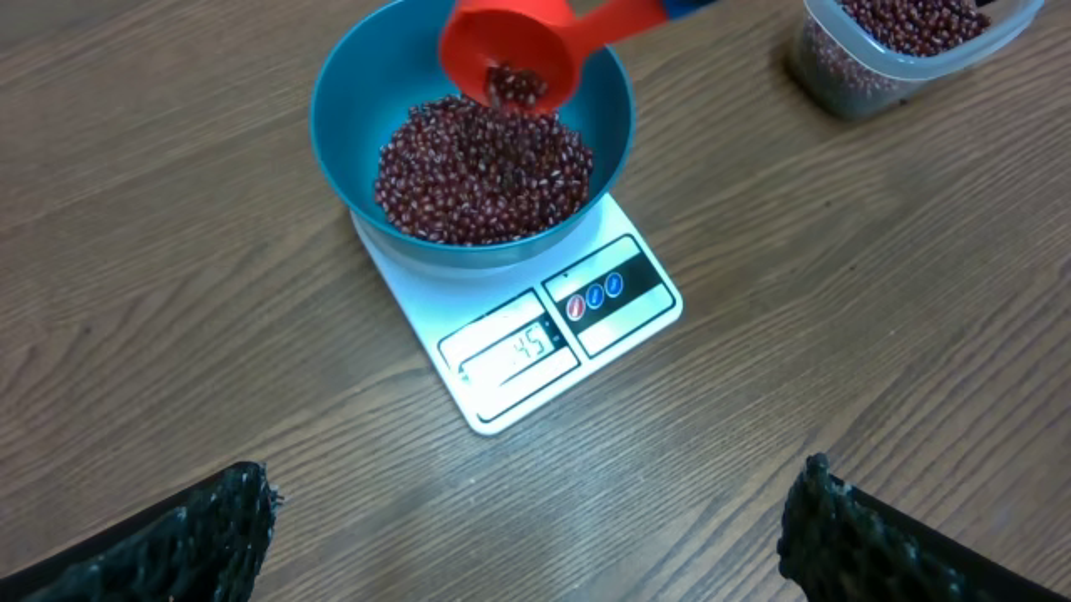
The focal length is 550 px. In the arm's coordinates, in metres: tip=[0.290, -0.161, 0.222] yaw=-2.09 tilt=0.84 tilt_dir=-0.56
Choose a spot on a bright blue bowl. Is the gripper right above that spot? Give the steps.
Bright blue bowl: pixel (335, 116)
Going straight down, the gripper lands at: (516, 514)
Gap right in the picture ≈ -0.102 m
Gap up in the picture ≈ 0.197 m
Picture right, in the arm's axes = (cos(yaw), sin(yaw)) = (cos(-2.09), sin(-2.09)) = (-0.496, -0.868)
Picture up, in the arm's axes = (-sin(yaw), cos(yaw)) = (0.868, -0.496)
Move = gap right × picture right + gap up × picture up = -0.102 × (-0.496, -0.868) + 0.197 × (0.868, -0.496) = (0.222, -0.009) m
Goal = tip + move = (0.290, -0.161) + (0.222, -0.009) = (0.512, -0.170) m
Length of the move = √(0.222² + (-0.009)²) = 0.222 m
Lined up (within 0.02 m)? 0.222 ≥ 0.02, so no
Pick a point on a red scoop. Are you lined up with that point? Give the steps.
Red scoop: pixel (509, 61)
Going straight down, the gripper lands at: (516, 514)
Gap right in the picture ≈ -0.009 m
Gap up in the picture ≈ 0.197 m
Picture right, in the arm's axes = (cos(yaw), sin(yaw)) = (cos(-2.09), sin(-2.09)) = (-0.496, -0.868)
Picture up, in the arm's axes = (-sin(yaw), cos(yaw)) = (0.868, -0.496)
Move = gap right × picture right + gap up × picture up = -0.009 × (-0.496, -0.868) + 0.197 × (0.868, -0.496) = (0.175, -0.090) m
Goal = tip + move = (0.290, -0.161) + (0.175, -0.090) = (0.465, -0.251) m
Length of the move = √(0.175² + (-0.090)²) = 0.197 m
Lined up (within 0.02 m)? 0.197 ≥ 0.02, so no
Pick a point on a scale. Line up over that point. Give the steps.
Scale: pixel (553, 326)
Going straight down, the gripper lands at: (516, 514)
Gap right in the picture ≈ 0.020 m
Gap up in the picture ≈ 0.106 m
Picture right, in the arm's axes = (cos(yaw), sin(yaw)) = (cos(-2.09), sin(-2.09)) = (-0.496, -0.868)
Picture up, in the arm's axes = (-sin(yaw), cos(yaw)) = (0.868, -0.496)
Move = gap right × picture right + gap up × picture up = 0.020 × (-0.496, -0.868) + 0.106 × (0.868, -0.496) = (0.082, -0.070) m
Goal = tip + move = (0.290, -0.161) + (0.082, -0.070) = (0.372, -0.231) m
Length of the move = √(0.082² + (-0.070)²) = 0.108 m
Lined up already (within 0.02 m)? 0.108 ≥ 0.02, so no
